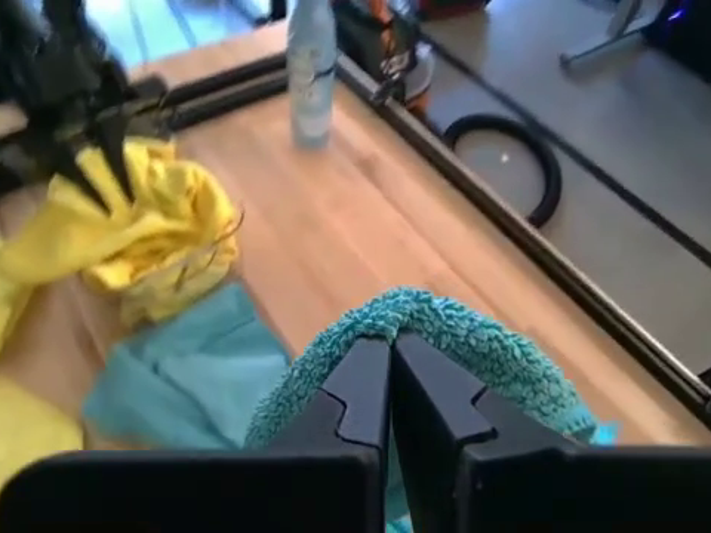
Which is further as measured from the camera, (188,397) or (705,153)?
(705,153)

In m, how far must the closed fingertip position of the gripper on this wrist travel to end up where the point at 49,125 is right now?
0.420

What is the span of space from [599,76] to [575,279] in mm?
2259

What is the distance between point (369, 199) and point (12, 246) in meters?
0.414

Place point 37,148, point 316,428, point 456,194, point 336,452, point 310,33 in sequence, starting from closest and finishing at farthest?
point 336,452
point 316,428
point 37,148
point 310,33
point 456,194

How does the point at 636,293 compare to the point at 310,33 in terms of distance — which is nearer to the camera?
the point at 310,33

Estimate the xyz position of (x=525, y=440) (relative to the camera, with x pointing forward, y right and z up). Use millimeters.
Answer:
(61, 21, -22)

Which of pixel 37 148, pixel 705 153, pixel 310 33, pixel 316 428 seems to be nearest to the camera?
pixel 316 428

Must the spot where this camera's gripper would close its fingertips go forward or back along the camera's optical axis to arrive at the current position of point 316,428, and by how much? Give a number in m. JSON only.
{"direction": "back", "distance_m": 0.047}

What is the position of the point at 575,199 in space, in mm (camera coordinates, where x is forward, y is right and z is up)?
(1907, 866, 266)

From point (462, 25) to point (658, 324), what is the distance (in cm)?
182.4

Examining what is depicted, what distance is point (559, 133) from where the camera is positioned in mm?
2132

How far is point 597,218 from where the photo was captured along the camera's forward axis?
1860 millimetres

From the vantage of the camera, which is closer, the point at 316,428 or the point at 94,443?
the point at 316,428

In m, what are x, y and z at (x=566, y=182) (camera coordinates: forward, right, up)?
(1.957, 0.853, 0.339)

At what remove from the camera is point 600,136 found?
214.2cm

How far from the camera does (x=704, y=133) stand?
7.248ft

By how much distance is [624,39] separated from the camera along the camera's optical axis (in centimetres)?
255.2

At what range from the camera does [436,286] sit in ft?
1.945

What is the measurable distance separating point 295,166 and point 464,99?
5.733ft

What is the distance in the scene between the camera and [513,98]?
7.380 feet

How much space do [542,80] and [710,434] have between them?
2200mm

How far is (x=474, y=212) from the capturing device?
66.6 cm

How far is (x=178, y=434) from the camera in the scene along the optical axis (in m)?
0.443

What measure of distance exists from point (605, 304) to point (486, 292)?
140 millimetres

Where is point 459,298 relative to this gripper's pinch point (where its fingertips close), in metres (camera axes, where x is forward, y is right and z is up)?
(0.477, 0.117, -0.020)

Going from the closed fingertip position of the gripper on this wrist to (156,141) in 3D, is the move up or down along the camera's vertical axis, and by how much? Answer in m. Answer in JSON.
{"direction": "up", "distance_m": 0.159}
